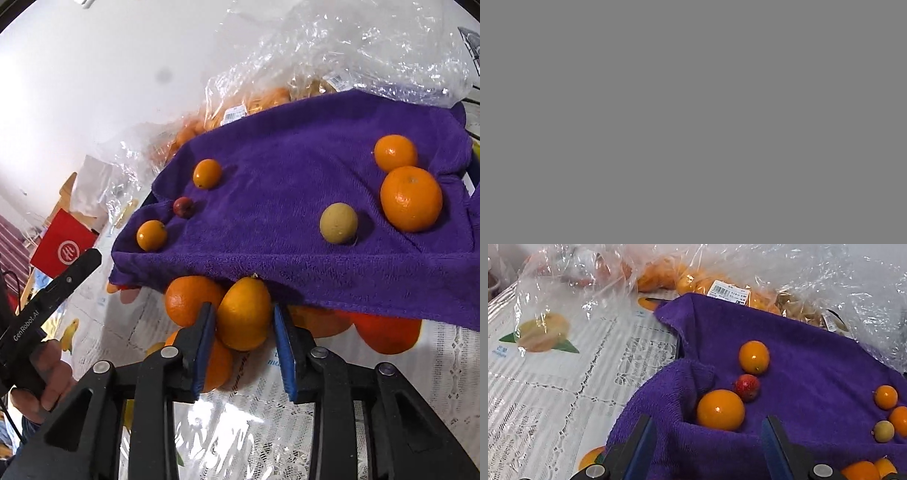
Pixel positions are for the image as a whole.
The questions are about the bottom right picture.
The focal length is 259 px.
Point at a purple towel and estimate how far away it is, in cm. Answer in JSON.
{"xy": [796, 350], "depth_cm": 33.7}
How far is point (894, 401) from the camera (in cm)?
26.6
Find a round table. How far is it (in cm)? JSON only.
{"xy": [502, 420], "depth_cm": 13.9}
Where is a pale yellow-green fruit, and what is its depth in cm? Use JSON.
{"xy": [883, 431], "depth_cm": 21.9}
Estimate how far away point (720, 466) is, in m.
0.152
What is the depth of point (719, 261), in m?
0.394
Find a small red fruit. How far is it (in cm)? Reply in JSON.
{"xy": [747, 387], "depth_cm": 21.9}
